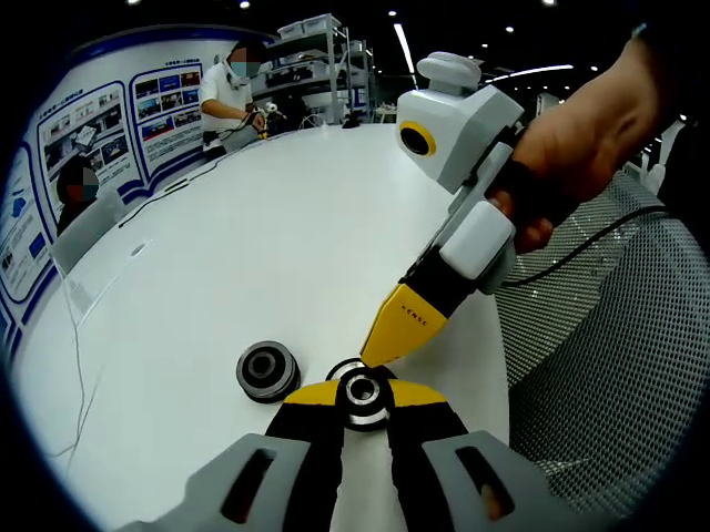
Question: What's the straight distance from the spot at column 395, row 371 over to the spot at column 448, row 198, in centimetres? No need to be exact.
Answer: 30 cm.

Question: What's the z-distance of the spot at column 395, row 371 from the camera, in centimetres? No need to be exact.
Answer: 15 cm.

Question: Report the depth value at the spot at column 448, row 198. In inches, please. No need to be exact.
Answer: 14 in.

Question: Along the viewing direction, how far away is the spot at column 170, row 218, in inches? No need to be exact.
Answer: 16 in.

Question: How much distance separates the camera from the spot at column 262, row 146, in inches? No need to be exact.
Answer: 40 in.

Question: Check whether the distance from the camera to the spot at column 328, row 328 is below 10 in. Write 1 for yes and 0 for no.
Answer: 1

